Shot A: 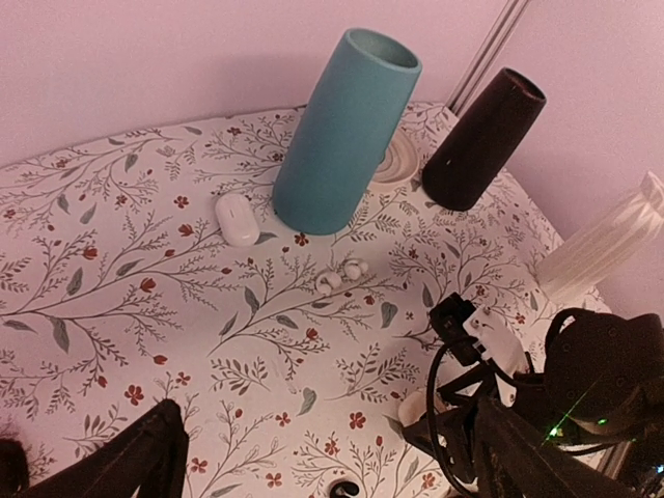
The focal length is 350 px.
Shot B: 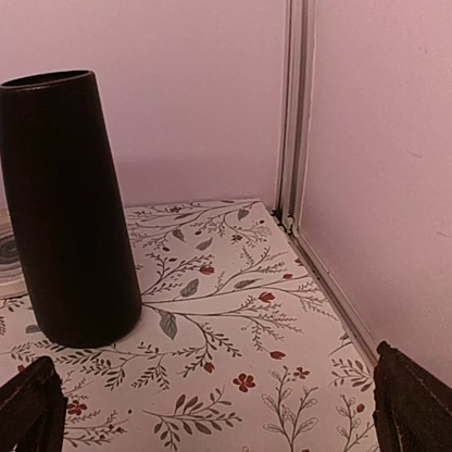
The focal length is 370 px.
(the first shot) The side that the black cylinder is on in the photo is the right.
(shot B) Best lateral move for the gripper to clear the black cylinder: right.
